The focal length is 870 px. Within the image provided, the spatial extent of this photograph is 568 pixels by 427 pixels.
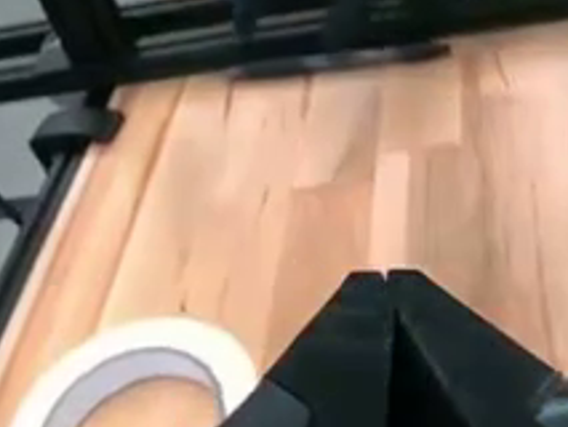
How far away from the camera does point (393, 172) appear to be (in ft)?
1.458

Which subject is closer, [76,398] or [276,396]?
[276,396]

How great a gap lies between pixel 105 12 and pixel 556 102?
0.929ft

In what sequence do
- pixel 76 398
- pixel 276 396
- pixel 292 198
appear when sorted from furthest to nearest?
pixel 292 198, pixel 76 398, pixel 276 396

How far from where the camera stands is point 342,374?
7.5 centimetres

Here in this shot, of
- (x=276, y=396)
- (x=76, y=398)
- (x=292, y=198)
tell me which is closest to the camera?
(x=276, y=396)

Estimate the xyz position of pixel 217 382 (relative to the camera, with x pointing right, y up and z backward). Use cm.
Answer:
(-2.7, -6.9, -36.0)

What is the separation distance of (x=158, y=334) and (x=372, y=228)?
4.48 inches

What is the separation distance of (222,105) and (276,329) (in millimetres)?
186

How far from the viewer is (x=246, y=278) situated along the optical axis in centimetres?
42.0

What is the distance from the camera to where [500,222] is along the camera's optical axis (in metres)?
0.399

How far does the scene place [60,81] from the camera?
0.573 m

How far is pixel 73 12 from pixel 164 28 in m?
0.068

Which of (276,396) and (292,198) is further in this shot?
(292,198)

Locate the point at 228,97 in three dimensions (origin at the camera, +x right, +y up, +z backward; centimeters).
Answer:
(-3.5, 7.3, -53.4)

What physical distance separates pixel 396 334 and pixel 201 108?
0.460 metres

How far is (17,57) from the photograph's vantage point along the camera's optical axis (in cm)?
62.6

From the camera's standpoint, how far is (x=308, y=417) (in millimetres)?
68

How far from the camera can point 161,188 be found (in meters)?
0.491

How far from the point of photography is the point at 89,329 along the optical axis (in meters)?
0.427

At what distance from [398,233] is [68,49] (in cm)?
26.8

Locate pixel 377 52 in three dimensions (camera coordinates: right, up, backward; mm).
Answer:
(57, 100, -524)
